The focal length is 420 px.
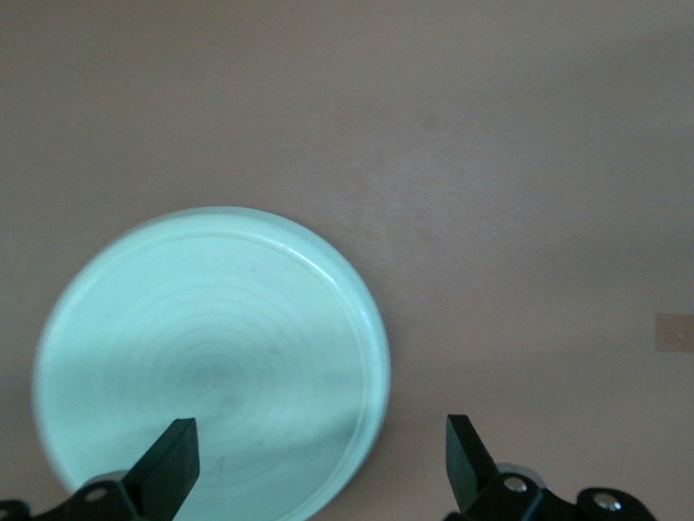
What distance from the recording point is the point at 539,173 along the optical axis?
0.819ft

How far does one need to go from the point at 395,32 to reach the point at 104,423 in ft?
0.869

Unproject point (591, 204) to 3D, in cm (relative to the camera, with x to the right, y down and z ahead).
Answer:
(14.5, -3.6, 25.1)

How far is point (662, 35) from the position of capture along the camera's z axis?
0.826 ft

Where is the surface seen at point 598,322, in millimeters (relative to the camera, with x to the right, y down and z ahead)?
(148, 34, 249)

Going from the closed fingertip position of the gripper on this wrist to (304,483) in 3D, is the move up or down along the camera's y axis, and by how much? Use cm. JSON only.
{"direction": "down", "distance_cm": 4.6}

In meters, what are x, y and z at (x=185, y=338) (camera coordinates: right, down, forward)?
(-0.082, 0.036, 0.209)

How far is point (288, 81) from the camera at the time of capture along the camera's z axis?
0.788 feet

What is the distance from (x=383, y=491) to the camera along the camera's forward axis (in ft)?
0.773

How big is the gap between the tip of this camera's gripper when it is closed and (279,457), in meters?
0.061

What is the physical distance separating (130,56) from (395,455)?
0.269m

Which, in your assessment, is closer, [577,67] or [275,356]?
[275,356]

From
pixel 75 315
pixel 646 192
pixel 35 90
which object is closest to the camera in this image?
pixel 75 315

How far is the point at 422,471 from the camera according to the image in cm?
23.8

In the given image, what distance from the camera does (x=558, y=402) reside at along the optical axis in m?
0.247

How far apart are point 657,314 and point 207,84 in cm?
29.5

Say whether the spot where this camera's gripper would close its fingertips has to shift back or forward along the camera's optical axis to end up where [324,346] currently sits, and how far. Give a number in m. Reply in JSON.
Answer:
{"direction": "forward", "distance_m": 0.041}

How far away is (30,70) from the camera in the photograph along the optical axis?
0.228 metres

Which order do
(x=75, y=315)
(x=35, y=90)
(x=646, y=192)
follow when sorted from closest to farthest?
(x=75, y=315)
(x=35, y=90)
(x=646, y=192)

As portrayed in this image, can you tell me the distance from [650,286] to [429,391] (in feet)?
0.484

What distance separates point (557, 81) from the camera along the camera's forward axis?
25.2cm

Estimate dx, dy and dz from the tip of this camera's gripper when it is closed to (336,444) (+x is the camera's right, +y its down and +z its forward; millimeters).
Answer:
(4, 26, 42)

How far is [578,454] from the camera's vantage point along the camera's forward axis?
0.246 meters

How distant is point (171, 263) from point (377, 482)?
163mm

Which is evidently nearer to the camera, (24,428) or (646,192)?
(24,428)

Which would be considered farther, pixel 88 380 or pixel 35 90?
pixel 35 90

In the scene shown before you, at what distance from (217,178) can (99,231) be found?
70 mm
